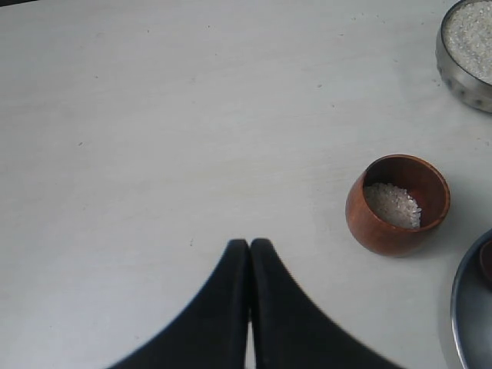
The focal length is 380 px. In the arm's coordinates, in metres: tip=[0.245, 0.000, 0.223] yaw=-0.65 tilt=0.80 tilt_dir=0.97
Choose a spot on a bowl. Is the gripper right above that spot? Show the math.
Bowl: pixel (410, 173)
Where the gripper would land: (260, 318)
Offset right in the image ≈ 0.132 m
Offset up in the image ≈ 0.113 m
Image right, in the arm's axes = (cos(yaw), sin(yaw)) = (cos(-0.65), sin(-0.65)) = (0.796, -0.605)
Image up, in the arm's axes = (-sin(yaw), cos(yaw)) = (0.605, 0.796)
Move = offset right · image right + offset up · image up = 0.132 · (0.796, -0.605) + 0.113 · (0.605, 0.796) = (0.173, 0.010) m
Target = tip + move = (0.245, 0.000) + (0.173, 0.010) = (0.418, 0.010) m
Distance to move = √(0.173² + 0.010²) = 0.173 m
Lined up (within 0.02 m)? 0.173 ≥ 0.02, so no
